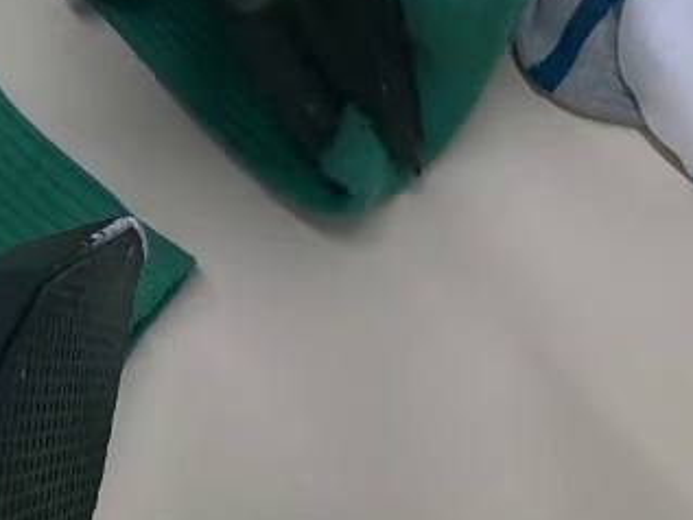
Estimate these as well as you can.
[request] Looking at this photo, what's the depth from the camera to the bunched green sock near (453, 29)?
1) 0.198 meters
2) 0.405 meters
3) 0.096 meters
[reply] 1
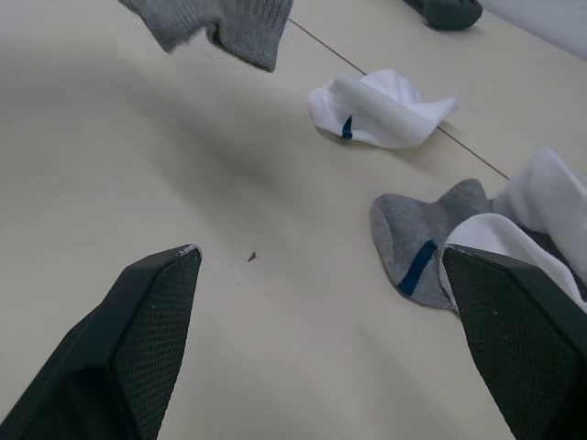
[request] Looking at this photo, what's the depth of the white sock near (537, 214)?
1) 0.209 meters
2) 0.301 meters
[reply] 1
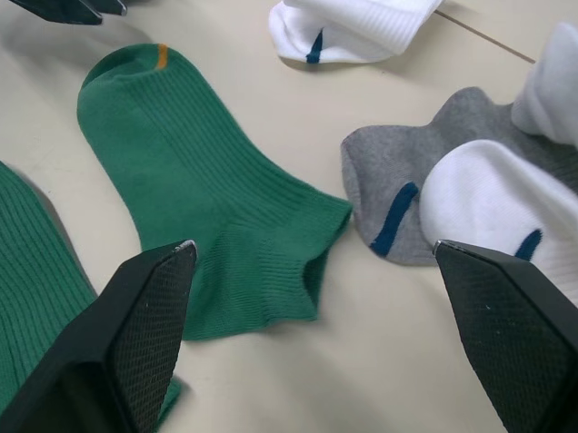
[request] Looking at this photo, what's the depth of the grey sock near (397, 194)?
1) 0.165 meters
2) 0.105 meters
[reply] 1
